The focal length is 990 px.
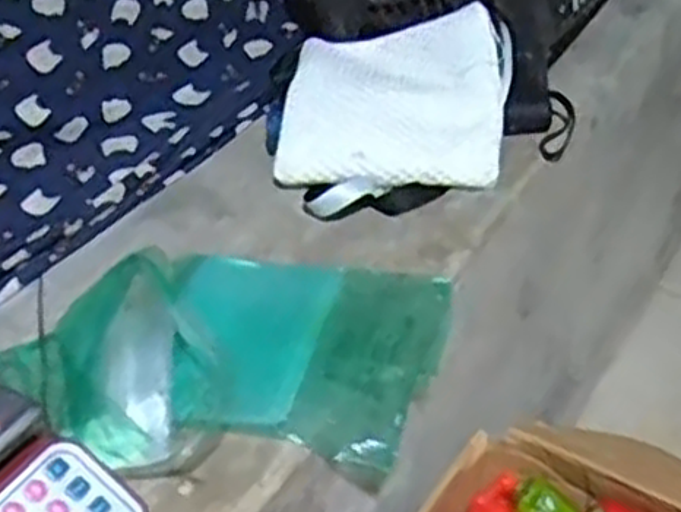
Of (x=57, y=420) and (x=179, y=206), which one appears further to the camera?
(x=179, y=206)

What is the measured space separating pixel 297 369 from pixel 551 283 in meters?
0.45

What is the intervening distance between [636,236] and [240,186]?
0.63 m

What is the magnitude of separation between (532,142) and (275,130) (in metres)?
0.26

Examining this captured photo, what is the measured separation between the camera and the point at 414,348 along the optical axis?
0.81m

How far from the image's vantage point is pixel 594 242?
1.28m

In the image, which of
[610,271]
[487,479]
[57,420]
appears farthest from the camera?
[610,271]

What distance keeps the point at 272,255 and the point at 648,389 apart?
67.6cm

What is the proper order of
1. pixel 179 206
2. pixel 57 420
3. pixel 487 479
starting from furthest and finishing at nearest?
pixel 179 206
pixel 487 479
pixel 57 420

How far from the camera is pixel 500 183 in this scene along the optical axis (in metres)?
0.95

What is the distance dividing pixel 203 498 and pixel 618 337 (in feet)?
2.68

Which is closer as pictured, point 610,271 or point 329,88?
point 329,88

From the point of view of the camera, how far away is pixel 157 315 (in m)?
0.83

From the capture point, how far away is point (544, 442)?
2.883 ft

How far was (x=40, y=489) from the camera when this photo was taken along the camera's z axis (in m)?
0.62

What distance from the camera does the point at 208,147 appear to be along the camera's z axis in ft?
3.62

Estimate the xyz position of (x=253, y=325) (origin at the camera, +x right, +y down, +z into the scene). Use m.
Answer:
(-0.071, 0.057, 0.810)

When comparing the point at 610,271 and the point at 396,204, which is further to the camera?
the point at 610,271

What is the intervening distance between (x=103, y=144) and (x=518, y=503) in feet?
1.81

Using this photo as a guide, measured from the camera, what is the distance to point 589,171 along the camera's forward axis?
1.18m

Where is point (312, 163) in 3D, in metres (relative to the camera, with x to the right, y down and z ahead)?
(-0.028, -0.093, 0.986)

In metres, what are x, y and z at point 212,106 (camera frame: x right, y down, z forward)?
(-0.146, -0.171, 1.130)

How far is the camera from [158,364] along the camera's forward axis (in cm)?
78.7
